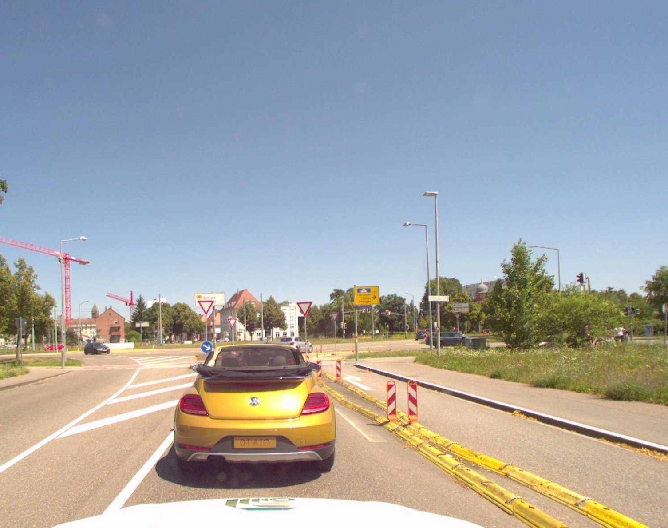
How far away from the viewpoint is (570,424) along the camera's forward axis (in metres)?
7.36

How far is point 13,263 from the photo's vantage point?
108 ft

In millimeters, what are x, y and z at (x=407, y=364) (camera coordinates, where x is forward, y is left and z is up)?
(19841, -3128, -4538)

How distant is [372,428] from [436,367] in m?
11.6

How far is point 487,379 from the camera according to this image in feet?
44.1

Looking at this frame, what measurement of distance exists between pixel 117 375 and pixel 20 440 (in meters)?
13.4

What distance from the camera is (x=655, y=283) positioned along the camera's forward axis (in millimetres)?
85794

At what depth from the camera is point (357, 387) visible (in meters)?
12.7

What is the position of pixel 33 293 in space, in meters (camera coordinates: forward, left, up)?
(33.18, 25.87, -2.23)

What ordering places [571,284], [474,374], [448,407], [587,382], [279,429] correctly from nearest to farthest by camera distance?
[279,429], [448,407], [587,382], [474,374], [571,284]

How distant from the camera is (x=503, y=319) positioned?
84.0ft

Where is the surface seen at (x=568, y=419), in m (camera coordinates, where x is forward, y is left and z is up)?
(7.56, -3.74, -2.56)

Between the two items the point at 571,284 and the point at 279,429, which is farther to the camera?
the point at 571,284

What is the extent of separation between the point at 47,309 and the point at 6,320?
129 inches

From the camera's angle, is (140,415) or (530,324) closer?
(140,415)

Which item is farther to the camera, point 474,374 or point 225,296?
point 225,296

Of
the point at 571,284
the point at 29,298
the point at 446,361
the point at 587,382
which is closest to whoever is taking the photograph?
the point at 587,382

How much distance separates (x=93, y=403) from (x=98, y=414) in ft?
5.51

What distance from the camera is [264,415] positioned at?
414cm

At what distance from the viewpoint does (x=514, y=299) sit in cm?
2563

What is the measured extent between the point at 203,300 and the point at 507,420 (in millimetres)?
19841

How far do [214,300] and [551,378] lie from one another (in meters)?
14.6

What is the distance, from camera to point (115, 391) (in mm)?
12112
